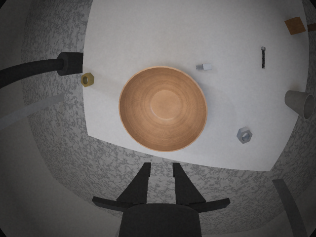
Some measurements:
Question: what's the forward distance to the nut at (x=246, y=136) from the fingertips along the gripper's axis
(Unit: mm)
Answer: ~131 mm

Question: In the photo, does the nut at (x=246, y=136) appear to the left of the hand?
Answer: no

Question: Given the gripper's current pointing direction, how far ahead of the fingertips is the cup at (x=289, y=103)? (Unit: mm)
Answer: ~100 mm

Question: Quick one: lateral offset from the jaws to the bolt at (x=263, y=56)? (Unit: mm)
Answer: 247 mm to the right

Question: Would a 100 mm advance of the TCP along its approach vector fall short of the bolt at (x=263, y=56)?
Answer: yes

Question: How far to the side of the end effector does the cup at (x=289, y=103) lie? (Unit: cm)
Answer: 35.0 cm to the right

